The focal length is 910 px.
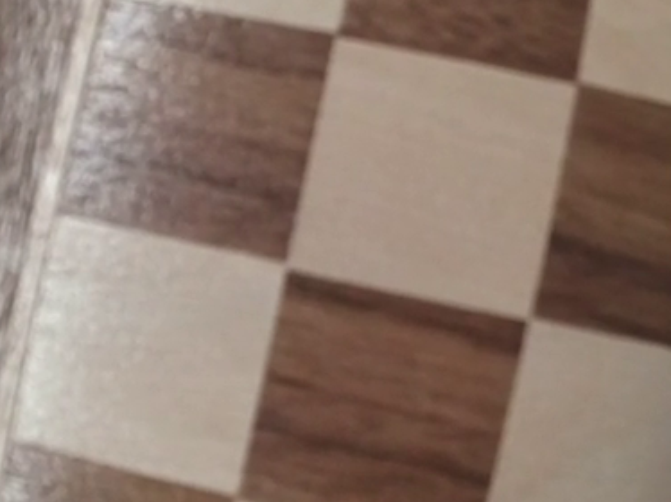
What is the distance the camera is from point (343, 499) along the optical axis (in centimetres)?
11.1

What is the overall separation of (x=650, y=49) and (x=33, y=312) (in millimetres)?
86

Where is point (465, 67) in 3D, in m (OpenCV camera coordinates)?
(0.016, -0.023, 0.112)

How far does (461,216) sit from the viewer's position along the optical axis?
0.367ft

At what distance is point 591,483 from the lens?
110 millimetres

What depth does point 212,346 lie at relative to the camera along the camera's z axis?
0.113 metres

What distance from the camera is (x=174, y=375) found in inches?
4.45

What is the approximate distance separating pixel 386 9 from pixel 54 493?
0.075 meters

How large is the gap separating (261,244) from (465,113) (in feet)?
0.099

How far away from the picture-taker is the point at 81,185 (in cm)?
11.4

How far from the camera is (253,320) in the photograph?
0.370 feet

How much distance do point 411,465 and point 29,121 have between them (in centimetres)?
6.6

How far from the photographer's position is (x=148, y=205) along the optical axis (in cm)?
11.4

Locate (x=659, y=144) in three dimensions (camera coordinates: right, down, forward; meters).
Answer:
(0.040, -0.013, 0.111)

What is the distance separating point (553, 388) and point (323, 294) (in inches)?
1.20

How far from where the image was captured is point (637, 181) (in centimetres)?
11.1

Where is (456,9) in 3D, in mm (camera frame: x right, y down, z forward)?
(15, -30, 113)
